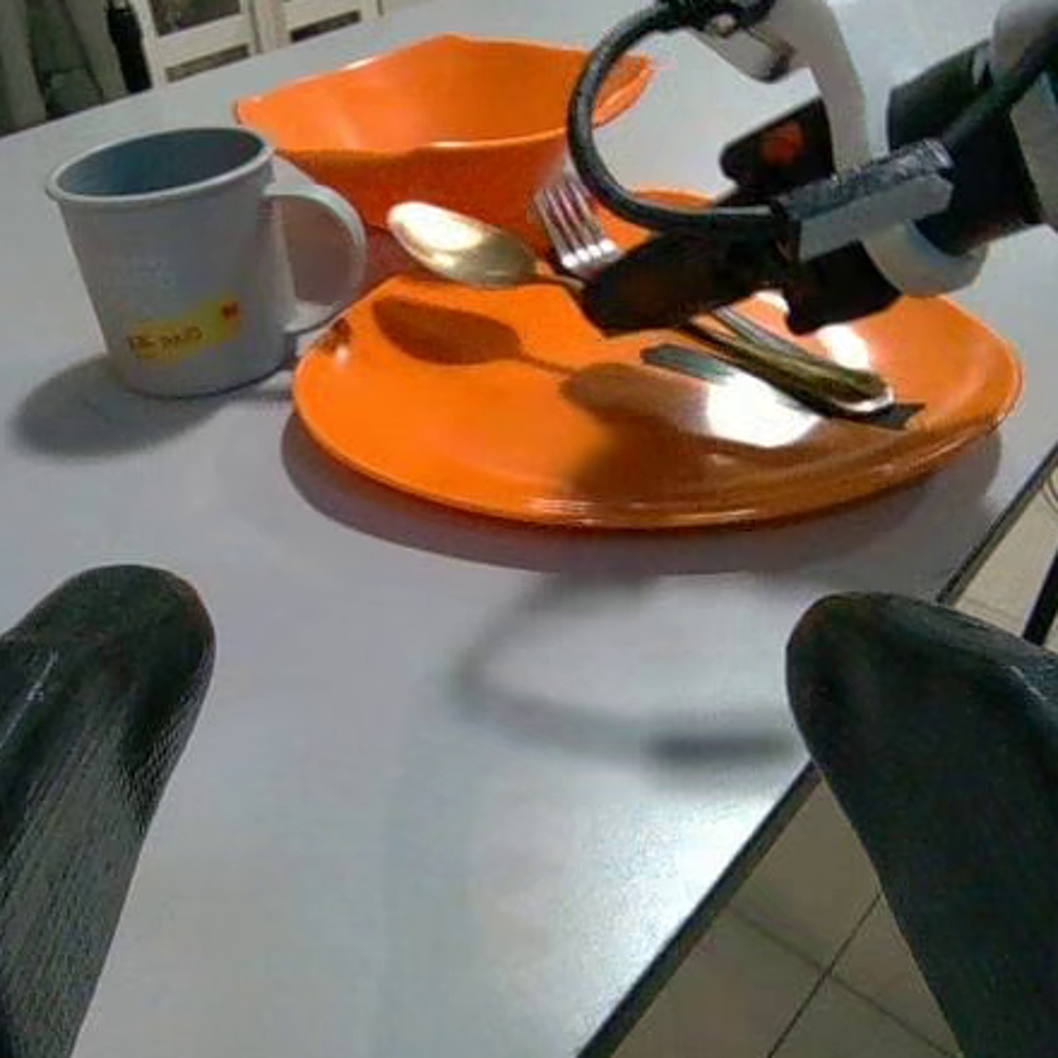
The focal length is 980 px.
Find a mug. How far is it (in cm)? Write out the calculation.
Position in the image: (200, 325)
Opposite edges: (89, 296), (344, 202)
Size in the image = √((344 - 89)² + (296 - 202)²) = 272 px
Physical size ≈ 9.6 cm
Distance from the camera = focal length × physical size / size in the image = 980 × 9.6 / 272 = 34.6 cm
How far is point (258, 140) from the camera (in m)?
0.351
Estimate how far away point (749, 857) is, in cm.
19.9
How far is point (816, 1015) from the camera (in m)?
0.801
